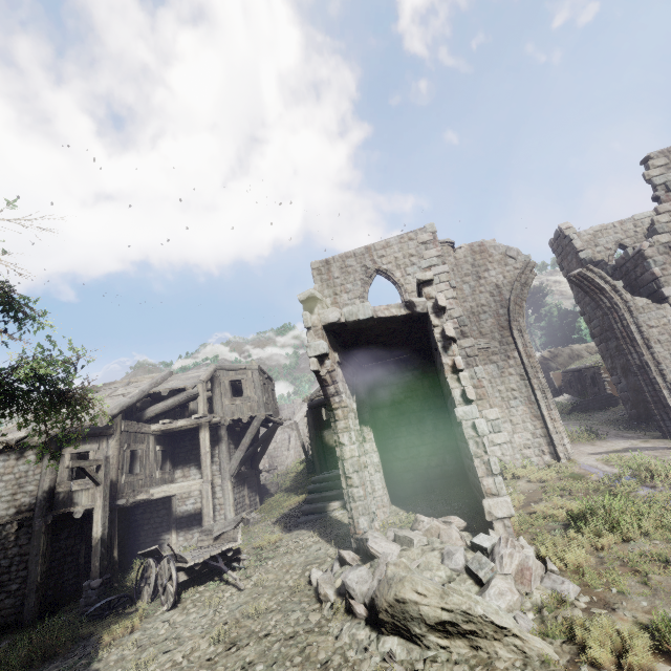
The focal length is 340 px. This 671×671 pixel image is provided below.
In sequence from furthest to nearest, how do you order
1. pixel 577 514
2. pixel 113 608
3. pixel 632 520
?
pixel 113 608 > pixel 577 514 > pixel 632 520

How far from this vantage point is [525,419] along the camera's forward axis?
1250cm

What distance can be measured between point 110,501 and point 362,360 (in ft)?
34.3

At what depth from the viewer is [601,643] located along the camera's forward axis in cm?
390

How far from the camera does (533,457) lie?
1211cm

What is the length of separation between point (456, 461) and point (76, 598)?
14139 mm

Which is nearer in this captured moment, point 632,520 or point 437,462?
point 632,520

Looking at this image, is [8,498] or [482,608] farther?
[8,498]

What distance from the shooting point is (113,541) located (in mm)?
11617

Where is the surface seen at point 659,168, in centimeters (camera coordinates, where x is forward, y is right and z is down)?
(1373, 1328, -684)

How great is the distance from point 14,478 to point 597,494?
18.9 metres

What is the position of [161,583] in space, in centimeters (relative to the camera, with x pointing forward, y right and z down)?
(861, -445, 636)

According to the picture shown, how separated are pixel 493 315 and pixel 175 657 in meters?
13.9

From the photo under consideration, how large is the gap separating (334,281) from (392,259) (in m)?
2.83

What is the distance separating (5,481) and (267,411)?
35.0ft

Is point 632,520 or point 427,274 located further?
point 427,274

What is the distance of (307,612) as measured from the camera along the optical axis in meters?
6.35

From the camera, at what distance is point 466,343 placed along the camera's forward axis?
13344mm

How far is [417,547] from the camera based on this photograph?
6449 mm

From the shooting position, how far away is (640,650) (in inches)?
147

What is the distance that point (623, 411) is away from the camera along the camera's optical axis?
19.3 meters

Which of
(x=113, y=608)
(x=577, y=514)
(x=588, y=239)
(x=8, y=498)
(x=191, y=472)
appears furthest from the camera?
(x=588, y=239)

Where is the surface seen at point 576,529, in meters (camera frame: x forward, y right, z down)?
(6.59, 4.72, 3.82)
